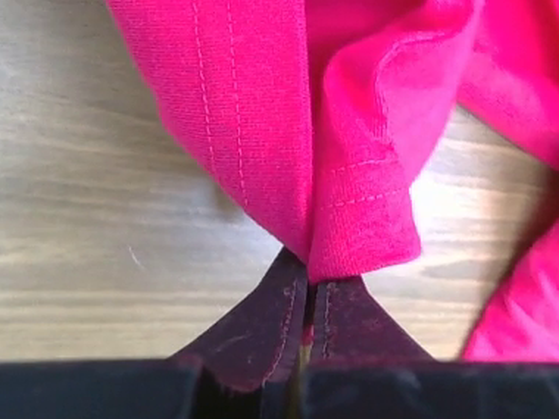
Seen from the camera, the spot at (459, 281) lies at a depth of 23.3 centimeters.
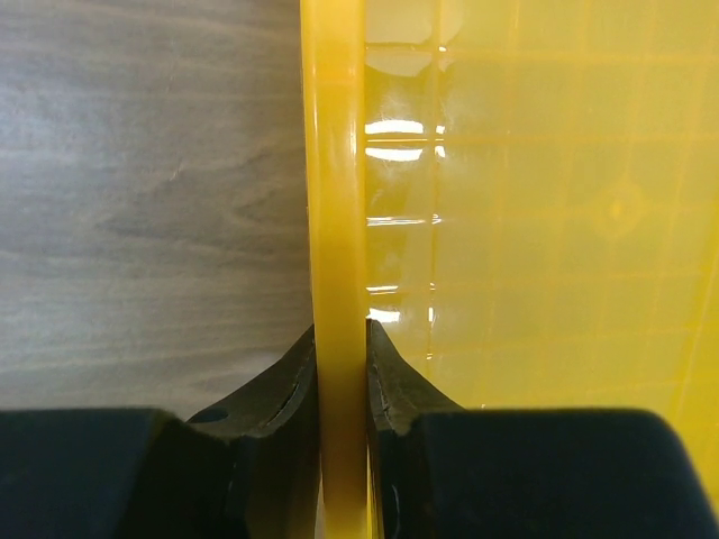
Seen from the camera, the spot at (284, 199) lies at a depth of 15.1 centimeters.
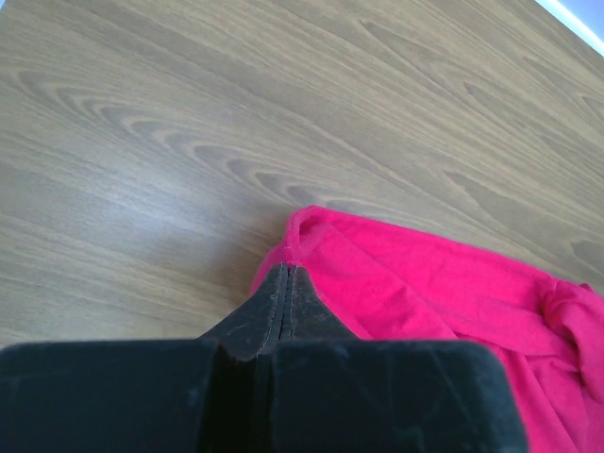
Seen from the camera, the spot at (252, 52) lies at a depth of 29.1 centimeters.
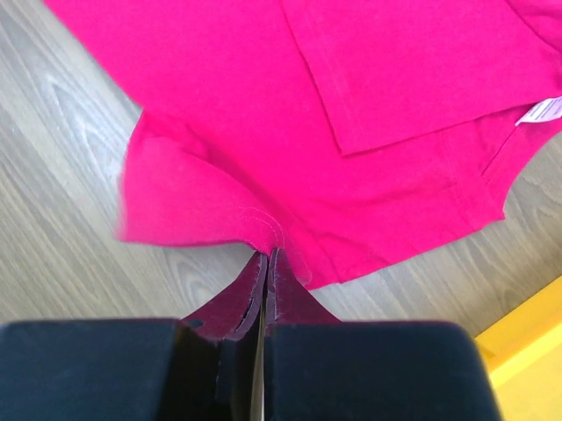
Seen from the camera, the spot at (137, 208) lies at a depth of 28.2 centimeters.
